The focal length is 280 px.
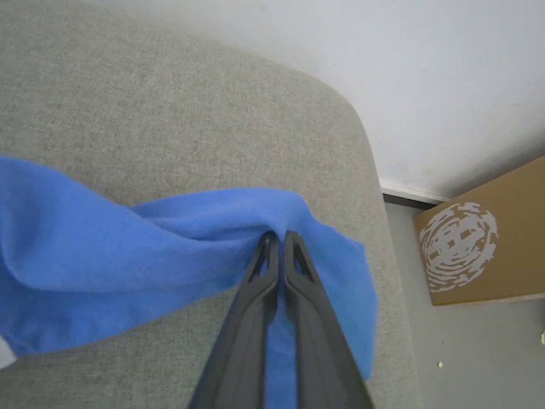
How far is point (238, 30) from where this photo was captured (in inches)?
13.07

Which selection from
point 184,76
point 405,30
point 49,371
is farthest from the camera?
point 405,30

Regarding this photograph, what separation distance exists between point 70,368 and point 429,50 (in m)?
0.458

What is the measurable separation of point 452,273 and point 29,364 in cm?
74.5

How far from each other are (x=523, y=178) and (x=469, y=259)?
0.656ft

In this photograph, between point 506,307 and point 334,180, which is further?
point 506,307

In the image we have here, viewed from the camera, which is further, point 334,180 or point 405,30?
point 405,30

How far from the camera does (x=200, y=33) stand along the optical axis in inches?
13.27

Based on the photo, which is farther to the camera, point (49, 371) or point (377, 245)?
point (377, 245)

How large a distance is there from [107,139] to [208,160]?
0.065 m

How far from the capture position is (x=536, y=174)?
0.503 meters

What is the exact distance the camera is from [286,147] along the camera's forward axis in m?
0.244

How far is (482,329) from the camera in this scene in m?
0.709

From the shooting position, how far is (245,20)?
0.321 meters

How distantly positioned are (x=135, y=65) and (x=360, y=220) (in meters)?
0.223

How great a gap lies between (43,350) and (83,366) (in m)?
0.020

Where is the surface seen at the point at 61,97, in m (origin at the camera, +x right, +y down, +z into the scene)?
(-0.139, -0.070, 0.184)

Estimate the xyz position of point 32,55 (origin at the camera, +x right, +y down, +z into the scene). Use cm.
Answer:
(-16.5, -10.2, 18.9)

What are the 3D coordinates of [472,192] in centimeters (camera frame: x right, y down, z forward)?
(45.5, -2.8, 61.8)

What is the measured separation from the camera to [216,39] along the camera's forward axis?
34.3cm

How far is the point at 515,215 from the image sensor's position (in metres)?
0.530

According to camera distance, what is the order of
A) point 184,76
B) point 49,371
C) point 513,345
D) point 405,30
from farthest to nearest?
point 513,345
point 405,30
point 184,76
point 49,371

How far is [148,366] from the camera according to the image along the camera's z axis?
0.141 metres
